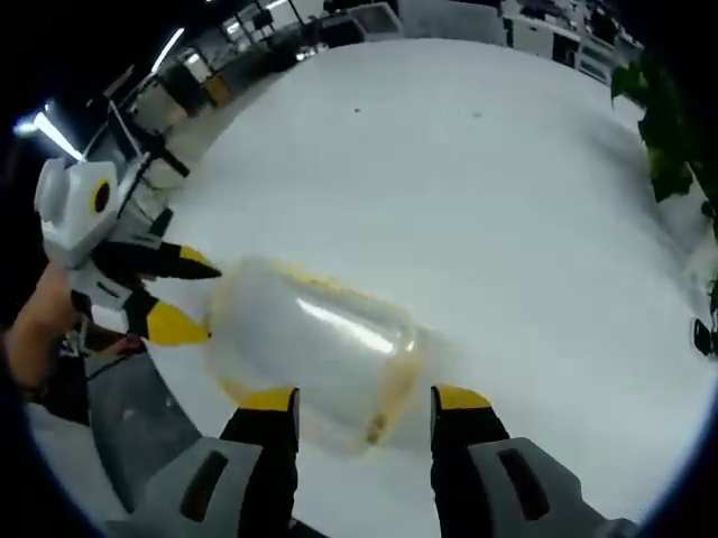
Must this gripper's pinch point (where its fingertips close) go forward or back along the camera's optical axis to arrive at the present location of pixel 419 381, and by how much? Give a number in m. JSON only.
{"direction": "forward", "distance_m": 0.061}

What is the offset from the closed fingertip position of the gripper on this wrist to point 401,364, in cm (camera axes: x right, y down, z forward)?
(2.3, 2.4, 7.1)

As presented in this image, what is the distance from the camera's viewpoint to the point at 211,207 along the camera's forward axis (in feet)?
1.25

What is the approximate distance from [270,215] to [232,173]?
0.682 ft

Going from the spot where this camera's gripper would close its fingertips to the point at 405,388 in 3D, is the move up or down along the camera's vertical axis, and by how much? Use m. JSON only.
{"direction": "down", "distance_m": 0.044}

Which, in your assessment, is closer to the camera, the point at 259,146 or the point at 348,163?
the point at 348,163

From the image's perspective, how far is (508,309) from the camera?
185 millimetres

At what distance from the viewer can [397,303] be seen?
0.717ft

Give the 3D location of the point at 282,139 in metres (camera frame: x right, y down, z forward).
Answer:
(-0.157, -0.266, 0.389)

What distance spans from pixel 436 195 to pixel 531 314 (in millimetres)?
160

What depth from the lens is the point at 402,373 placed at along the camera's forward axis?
7.69 inches

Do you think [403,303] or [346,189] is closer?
[403,303]

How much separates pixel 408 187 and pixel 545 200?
16.8cm

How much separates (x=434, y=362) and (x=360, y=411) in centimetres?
8.1

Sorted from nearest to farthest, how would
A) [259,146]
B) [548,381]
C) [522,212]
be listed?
[548,381]
[522,212]
[259,146]

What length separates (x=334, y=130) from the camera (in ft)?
1.14

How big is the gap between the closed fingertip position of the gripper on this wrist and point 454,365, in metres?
0.09

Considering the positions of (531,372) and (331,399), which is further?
(331,399)

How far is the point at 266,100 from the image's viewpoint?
541mm

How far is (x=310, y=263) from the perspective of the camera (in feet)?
0.86

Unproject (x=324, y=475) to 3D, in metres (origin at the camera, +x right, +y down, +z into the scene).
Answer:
(-0.039, 0.203, 0.175)

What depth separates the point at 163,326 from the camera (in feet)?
0.38

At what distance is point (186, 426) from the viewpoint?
23.6 cm

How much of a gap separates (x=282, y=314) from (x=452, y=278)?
0.18 metres

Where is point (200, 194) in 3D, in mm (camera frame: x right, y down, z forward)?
(-371, -186, 427)

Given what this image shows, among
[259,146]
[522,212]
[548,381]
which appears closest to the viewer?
[548,381]

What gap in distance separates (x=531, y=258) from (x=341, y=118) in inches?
14.77
